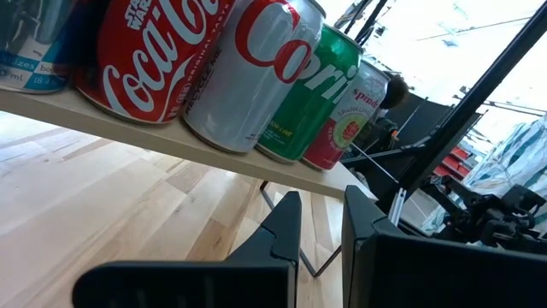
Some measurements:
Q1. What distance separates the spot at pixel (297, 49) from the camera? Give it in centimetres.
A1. 19.0 centimeters.

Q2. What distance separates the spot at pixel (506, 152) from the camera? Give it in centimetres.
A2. 259.6 centimeters.

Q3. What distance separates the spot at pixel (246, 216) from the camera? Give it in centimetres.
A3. 44.0 centimeters.

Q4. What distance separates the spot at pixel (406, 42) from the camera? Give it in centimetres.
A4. 461.7 centimeters.

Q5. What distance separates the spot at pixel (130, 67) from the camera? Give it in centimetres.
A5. 15.4 centimeters.

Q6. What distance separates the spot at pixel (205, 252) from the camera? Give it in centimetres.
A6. 32.4 centimeters.

